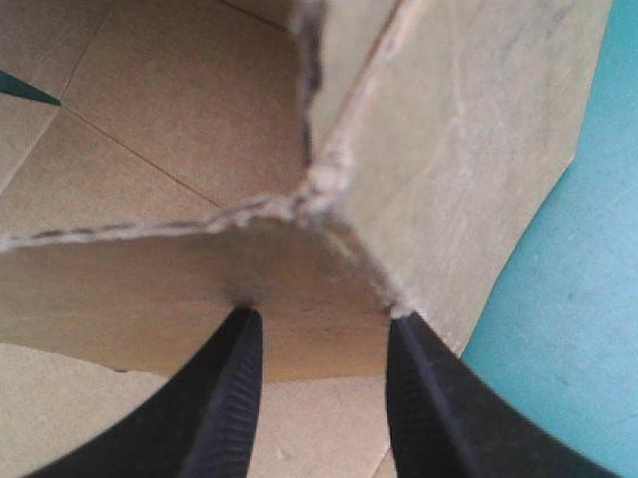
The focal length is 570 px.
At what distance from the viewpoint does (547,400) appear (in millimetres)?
227

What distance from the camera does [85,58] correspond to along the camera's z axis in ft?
0.885

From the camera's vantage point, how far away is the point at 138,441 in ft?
0.239

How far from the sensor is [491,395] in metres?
0.088

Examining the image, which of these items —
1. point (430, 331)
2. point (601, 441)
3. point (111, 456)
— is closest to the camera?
point (111, 456)

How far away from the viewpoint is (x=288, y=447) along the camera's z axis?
24.9 centimetres

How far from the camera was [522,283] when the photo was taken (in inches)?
9.41

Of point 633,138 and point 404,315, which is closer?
point 404,315

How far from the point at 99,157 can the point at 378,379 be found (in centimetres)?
16.1

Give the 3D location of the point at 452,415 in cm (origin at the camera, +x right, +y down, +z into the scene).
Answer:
(1.9, 2.4, 8.2)

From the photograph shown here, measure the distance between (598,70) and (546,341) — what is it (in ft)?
0.394

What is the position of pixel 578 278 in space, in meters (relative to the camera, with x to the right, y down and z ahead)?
(0.104, 0.016, 0.232)

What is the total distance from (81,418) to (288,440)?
0.109 meters

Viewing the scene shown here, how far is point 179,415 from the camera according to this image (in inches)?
3.14

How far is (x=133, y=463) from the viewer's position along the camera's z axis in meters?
0.067

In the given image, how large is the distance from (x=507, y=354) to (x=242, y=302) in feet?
0.496

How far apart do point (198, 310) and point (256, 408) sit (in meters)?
0.026

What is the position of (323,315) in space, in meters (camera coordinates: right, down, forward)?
(0.001, 0.017, 0.130)

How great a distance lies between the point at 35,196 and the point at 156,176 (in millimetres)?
58

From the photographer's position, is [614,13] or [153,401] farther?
[614,13]

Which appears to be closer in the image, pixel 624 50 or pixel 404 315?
pixel 404 315

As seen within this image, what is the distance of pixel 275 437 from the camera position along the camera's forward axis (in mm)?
252

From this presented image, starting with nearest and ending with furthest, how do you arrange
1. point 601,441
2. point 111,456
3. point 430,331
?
1. point 111,456
2. point 430,331
3. point 601,441
